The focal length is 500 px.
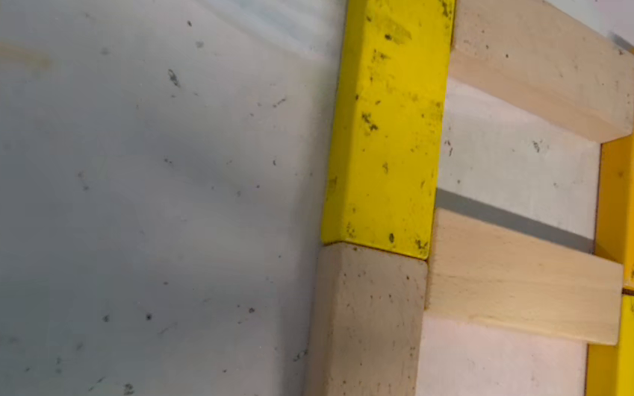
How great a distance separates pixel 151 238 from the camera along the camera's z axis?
127 millimetres

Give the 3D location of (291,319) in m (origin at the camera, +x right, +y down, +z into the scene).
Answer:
(-0.007, 0.032, 0.137)

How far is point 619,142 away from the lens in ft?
0.637

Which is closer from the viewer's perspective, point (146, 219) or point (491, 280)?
point (146, 219)

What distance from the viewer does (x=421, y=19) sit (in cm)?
15.4

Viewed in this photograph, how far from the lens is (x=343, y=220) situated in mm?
134

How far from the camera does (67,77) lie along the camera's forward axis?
125 millimetres

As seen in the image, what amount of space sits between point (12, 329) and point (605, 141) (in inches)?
8.20

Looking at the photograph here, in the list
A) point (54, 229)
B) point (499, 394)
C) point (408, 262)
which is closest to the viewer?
point (54, 229)

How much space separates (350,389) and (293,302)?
0.091 ft

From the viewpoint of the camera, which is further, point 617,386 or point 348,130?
point 617,386

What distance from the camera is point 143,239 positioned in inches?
4.96

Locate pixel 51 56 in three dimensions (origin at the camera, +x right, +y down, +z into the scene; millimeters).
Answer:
(-58, -28, 125)

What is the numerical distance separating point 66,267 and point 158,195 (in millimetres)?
25

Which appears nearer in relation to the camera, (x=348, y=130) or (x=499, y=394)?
(x=348, y=130)

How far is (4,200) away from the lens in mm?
116

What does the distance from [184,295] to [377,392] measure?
55 mm

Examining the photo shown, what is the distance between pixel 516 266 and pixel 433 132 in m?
0.049

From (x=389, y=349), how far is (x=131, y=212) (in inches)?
2.86

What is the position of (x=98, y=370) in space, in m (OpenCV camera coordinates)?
(-0.050, 0.038, 0.118)

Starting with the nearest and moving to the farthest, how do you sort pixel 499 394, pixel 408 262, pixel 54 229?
pixel 54 229
pixel 408 262
pixel 499 394

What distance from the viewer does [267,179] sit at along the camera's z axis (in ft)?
0.463

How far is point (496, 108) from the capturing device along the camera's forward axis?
18.0 centimetres
